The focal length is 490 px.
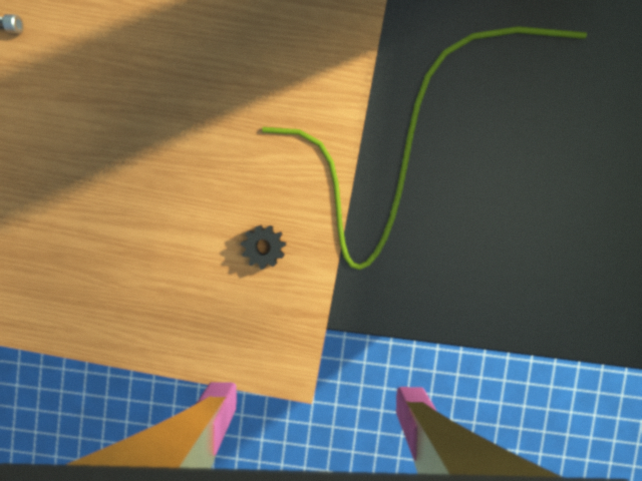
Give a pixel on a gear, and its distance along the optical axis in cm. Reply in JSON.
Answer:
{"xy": [256, 253], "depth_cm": 33.7}

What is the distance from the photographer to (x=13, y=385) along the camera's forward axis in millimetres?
1192

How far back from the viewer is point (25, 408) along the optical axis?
1195 mm

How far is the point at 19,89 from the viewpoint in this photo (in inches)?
13.73

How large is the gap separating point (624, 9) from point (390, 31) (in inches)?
6.28

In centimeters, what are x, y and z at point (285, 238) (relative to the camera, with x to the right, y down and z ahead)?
(-2.6, -0.1, 35.0)

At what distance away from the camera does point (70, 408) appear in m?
1.19

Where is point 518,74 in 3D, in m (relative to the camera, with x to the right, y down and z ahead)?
(0.137, -0.115, 0.338)

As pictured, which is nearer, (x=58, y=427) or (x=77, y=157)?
(x=77, y=157)

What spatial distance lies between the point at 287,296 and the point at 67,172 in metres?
0.18

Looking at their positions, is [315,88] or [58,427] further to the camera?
[58,427]

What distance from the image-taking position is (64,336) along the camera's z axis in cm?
36.0

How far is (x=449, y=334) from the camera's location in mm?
352

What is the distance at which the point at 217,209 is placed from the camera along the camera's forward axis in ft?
1.15

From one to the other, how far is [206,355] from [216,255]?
0.07 metres

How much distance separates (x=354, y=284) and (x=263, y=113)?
0.451 feet

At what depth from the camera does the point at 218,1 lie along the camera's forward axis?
0.34 m
